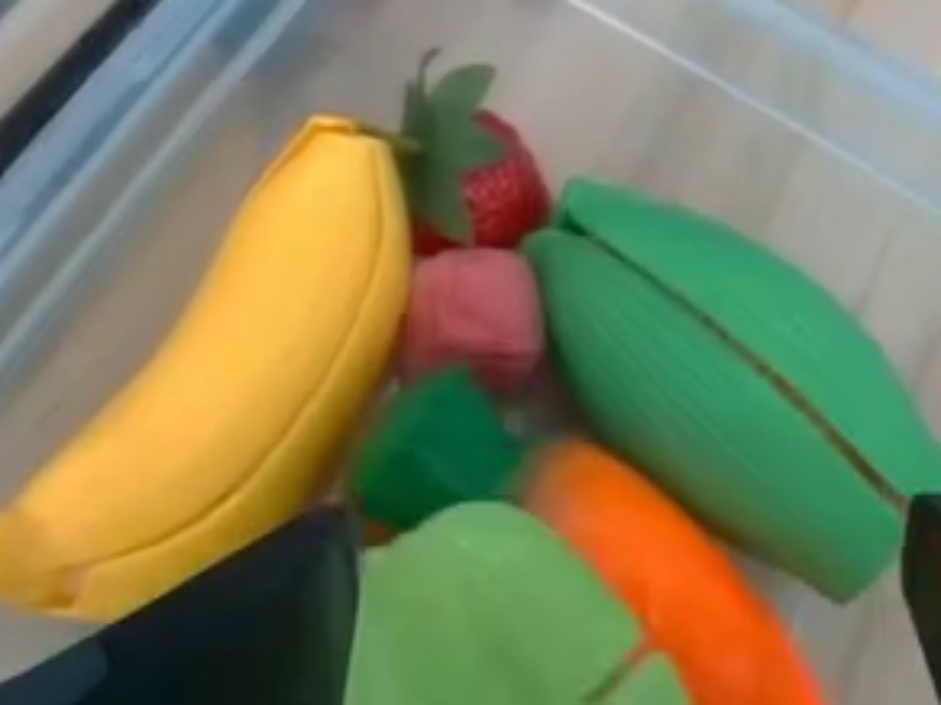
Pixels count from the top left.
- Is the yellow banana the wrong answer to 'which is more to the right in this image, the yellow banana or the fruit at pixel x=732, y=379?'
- yes
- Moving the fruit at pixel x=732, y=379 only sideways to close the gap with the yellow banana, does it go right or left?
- left
